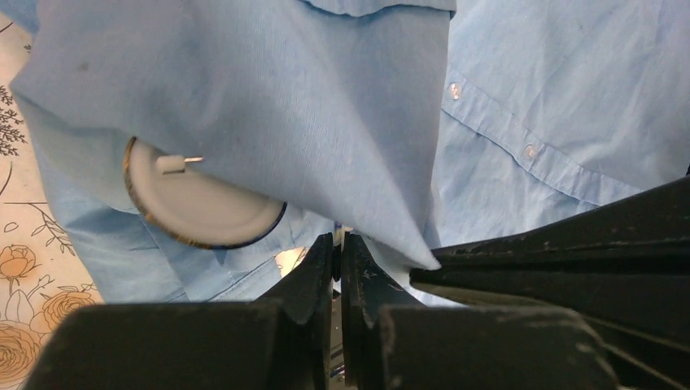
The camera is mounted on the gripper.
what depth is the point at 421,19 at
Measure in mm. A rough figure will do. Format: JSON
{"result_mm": 152}
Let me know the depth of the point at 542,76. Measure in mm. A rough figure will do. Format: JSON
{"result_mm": 279}
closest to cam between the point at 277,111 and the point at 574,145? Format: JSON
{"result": "point at 277,111"}
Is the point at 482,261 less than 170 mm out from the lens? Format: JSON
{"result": true}
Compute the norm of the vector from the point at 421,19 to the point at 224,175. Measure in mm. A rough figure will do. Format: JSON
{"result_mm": 112}
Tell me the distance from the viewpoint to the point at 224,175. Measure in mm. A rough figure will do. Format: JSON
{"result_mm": 101}
